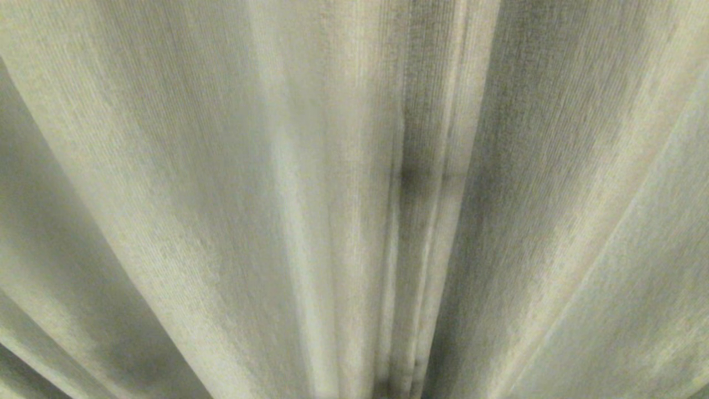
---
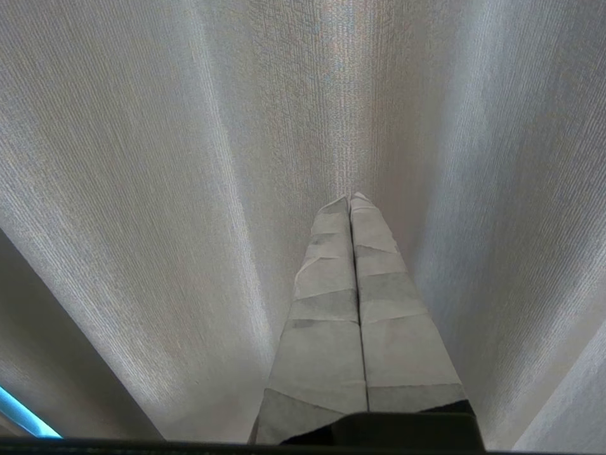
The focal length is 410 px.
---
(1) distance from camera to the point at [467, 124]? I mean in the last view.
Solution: around 0.153 m
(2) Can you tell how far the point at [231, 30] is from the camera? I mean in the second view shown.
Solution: around 0.140 m
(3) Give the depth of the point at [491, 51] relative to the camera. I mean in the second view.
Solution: around 0.138 m
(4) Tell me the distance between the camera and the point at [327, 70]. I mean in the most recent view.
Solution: around 0.138 m
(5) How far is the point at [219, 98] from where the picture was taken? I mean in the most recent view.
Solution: around 0.149 m
